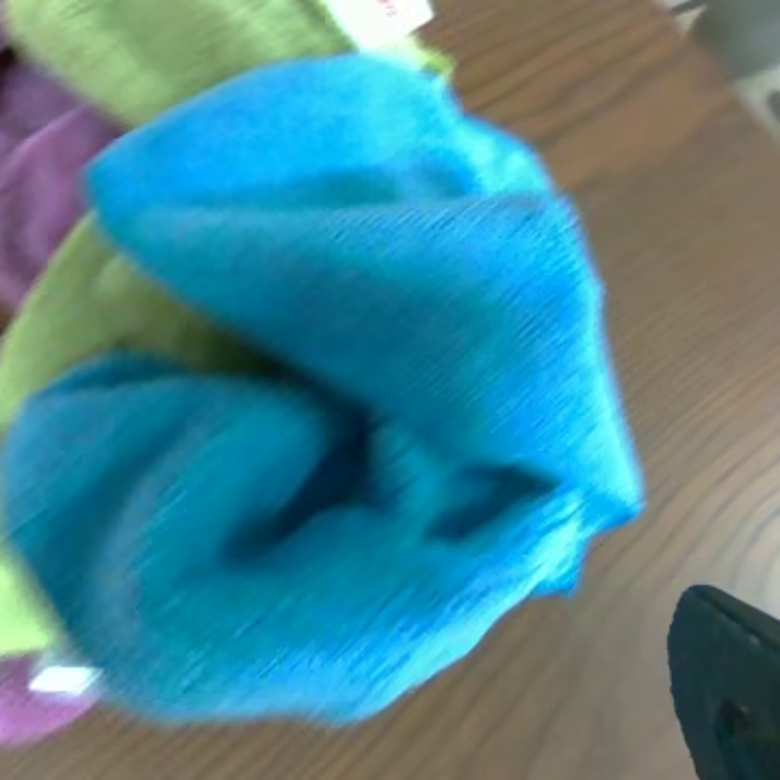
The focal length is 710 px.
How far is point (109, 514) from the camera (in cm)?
15.1
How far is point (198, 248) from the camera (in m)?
0.156
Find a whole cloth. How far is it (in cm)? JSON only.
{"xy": [284, 529], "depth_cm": 16.2}
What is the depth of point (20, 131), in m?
0.225
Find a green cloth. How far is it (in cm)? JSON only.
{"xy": [144, 53], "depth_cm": 20.2}
